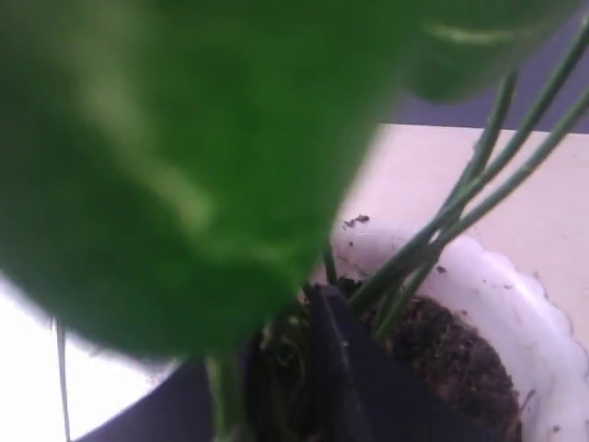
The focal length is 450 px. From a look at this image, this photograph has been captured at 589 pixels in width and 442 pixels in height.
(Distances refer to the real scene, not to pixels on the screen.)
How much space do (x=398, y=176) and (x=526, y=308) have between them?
0.209 meters

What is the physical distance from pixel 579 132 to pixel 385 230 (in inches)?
10.31

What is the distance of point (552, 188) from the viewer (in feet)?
1.017

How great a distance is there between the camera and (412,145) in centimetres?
38.3

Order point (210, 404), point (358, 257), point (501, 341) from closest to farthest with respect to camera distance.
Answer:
point (210, 404), point (501, 341), point (358, 257)

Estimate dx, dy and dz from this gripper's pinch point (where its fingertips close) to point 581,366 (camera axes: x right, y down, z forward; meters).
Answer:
(0.078, 0.012, 0.003)

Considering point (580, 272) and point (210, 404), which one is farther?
point (580, 272)

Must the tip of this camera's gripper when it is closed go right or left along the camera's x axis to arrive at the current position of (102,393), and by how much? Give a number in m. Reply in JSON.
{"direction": "left", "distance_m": 0.096}

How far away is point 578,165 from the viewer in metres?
0.326

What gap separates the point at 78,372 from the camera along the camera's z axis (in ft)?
0.802

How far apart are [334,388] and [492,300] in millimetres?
107

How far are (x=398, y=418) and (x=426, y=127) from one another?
1.202ft

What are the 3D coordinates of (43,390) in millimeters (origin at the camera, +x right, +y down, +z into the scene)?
(-130, 98, 239)

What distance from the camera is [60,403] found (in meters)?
0.231

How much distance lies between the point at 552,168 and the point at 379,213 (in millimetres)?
130

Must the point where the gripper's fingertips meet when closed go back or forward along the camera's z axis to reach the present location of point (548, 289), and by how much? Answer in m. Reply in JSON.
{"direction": "forward", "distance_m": 0.124}

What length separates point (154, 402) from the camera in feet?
0.224

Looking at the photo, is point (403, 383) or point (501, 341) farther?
point (501, 341)

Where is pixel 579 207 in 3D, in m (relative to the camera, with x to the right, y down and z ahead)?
(0.182, 0.003, 0.291)

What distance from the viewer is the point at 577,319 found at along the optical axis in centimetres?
22.7

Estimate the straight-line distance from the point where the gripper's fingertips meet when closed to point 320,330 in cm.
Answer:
2.7

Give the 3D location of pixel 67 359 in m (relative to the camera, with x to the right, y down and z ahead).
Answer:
(-0.125, 0.087, 0.253)

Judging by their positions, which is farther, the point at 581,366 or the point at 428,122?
the point at 428,122

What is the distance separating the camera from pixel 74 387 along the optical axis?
23.7 cm

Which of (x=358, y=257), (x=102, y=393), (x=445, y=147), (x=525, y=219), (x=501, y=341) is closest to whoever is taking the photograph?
(x=501, y=341)

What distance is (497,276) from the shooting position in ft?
0.522

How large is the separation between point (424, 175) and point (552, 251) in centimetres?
10.6
